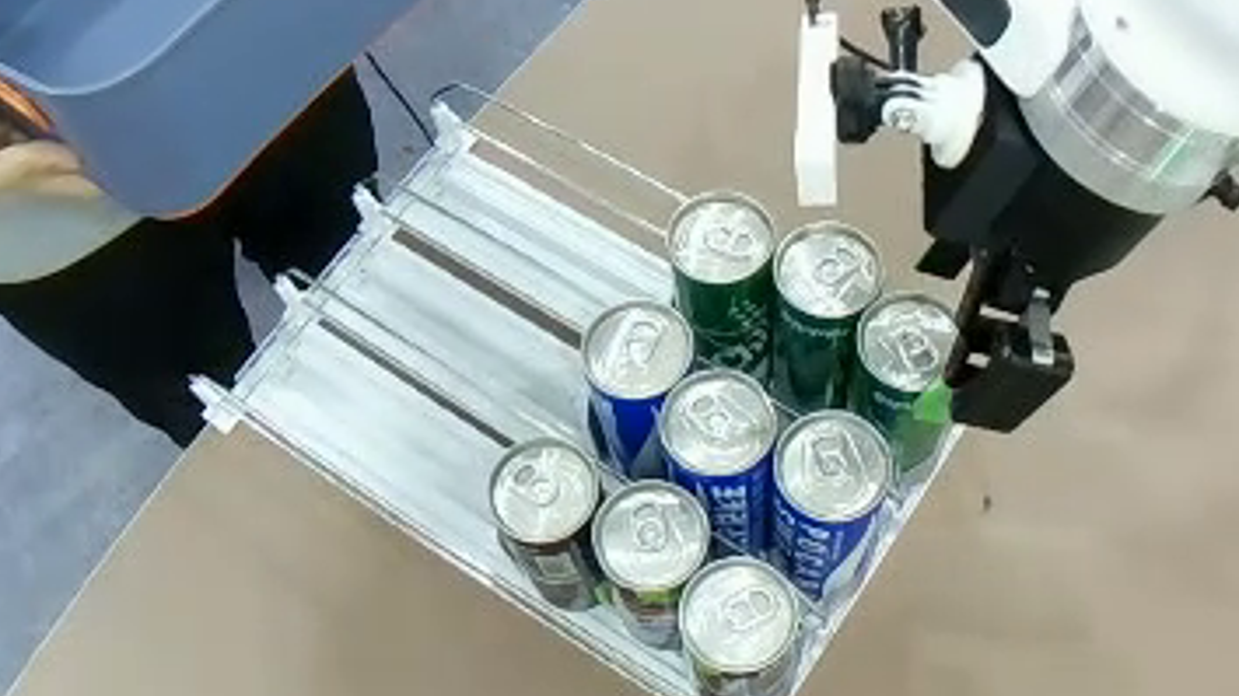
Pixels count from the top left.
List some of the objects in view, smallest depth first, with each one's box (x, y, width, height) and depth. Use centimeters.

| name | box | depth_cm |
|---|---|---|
| blue soda can | [770, 413, 126, 189] | 54.3 |
| blue soda can | [658, 371, 119, 185] | 55.2 |
| green soda can | [850, 294, 109, 182] | 56.6 |
| blue soda can | [581, 301, 112, 178] | 56.7 |
| green soda can | [770, 220, 112, 193] | 57.9 |
| green soda can | [668, 192, 106, 186] | 58.2 |

